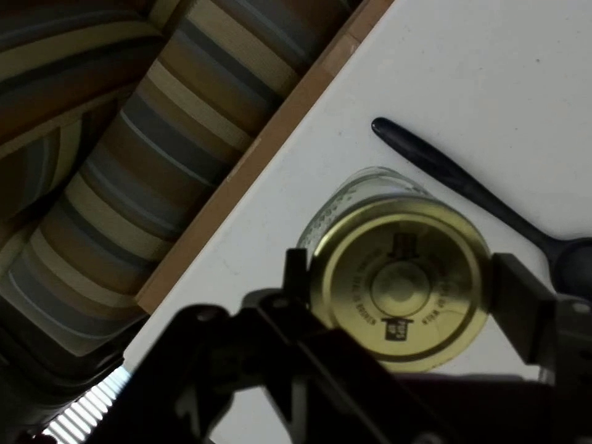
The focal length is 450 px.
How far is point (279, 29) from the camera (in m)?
0.384
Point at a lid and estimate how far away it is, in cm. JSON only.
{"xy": [401, 256], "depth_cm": 15.3}
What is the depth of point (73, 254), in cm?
44.0
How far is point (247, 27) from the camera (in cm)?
38.1
